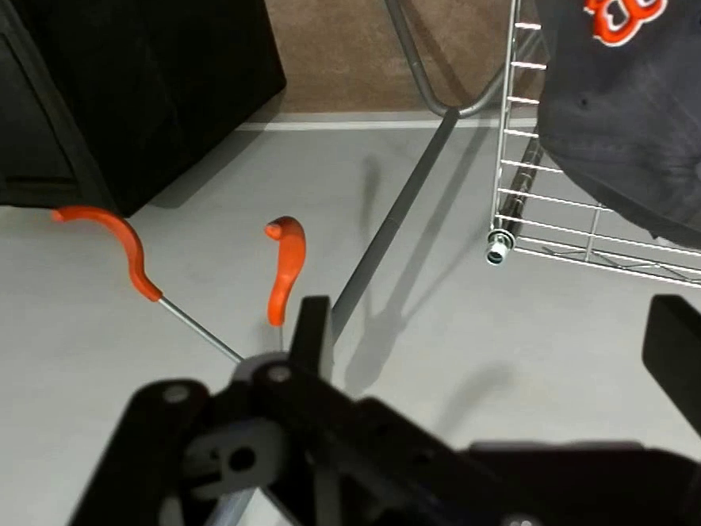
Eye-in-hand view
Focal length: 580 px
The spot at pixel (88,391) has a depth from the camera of 40.7 in.
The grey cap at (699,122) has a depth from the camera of 10.2 in.
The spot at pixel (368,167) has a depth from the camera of 57.9 in.
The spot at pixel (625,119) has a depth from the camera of 11.0 in.
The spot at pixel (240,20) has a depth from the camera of 60.8 in.
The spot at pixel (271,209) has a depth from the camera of 55.4 in.
